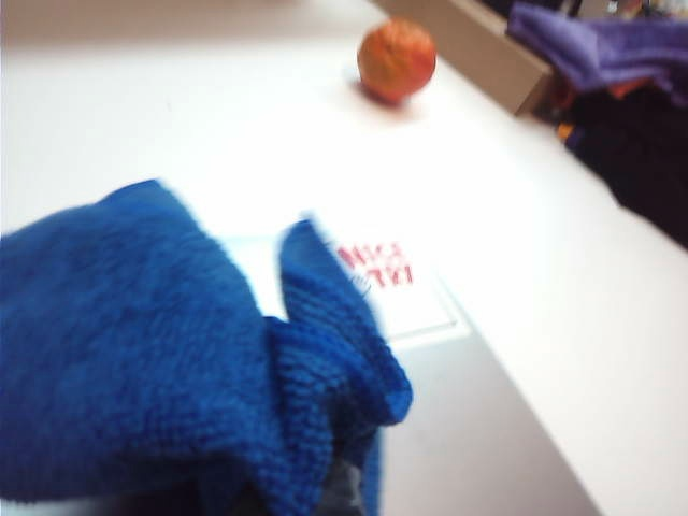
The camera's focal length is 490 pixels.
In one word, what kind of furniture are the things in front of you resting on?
Table
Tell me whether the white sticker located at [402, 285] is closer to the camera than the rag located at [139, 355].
No.
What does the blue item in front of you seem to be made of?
It seems to be made of a soft, textured fabric, like terry cloth or microfiber.
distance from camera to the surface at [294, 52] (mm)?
503
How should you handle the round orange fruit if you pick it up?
Grip it gently so that you don't squash it, and keep it from rolling away.
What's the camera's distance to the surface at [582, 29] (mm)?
550
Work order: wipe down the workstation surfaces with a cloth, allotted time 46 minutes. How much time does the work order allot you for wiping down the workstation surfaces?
The work order allots 46 minutes.
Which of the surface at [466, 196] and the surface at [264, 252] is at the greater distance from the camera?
surface at [466, 196]
